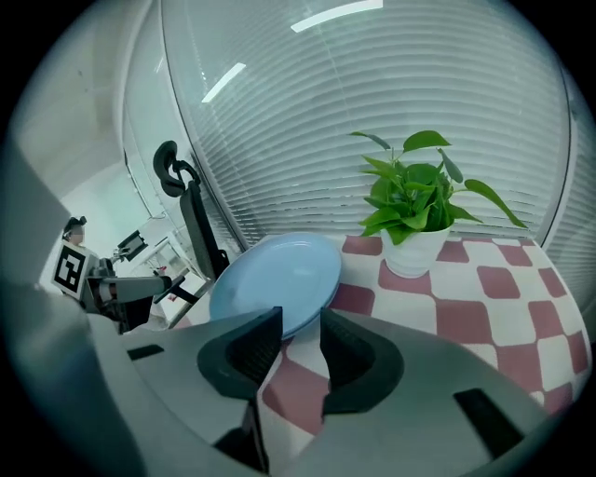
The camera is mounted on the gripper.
At which pixel can you see the potted green plant, and how far away, in cm? If something is missing from the image, reply 'None'.
(414, 199), 13.8 cm
